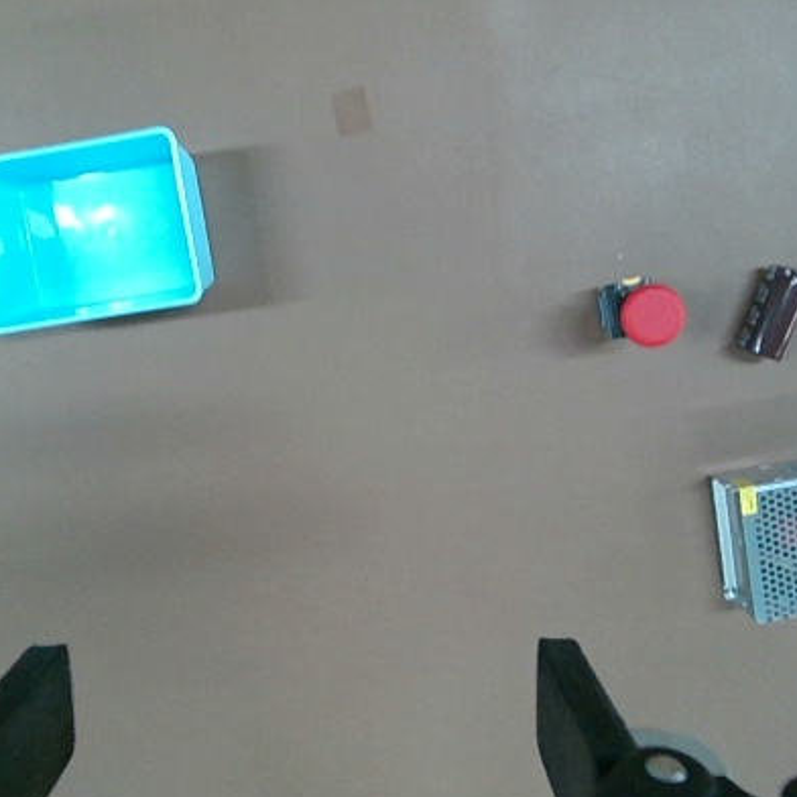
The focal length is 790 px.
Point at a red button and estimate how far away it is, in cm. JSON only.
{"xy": [651, 308], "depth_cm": 47.5}
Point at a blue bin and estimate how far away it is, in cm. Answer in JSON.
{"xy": [88, 230], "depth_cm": 56.2}
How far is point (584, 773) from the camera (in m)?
0.12
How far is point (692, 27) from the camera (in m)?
0.53
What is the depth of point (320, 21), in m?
0.53
